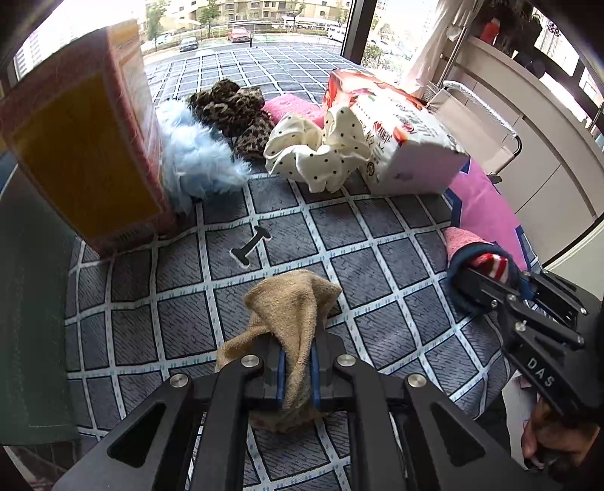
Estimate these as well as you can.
Depth-wise, which is further back, point (251,248) or point (340,192)?

Farther: point (340,192)

How much distance separates the camera from point (153,223)?

It's roughly 0.140 meters from the lens.

dist point (153,223) to point (165,249)?

The distance is about 0.021 meters.

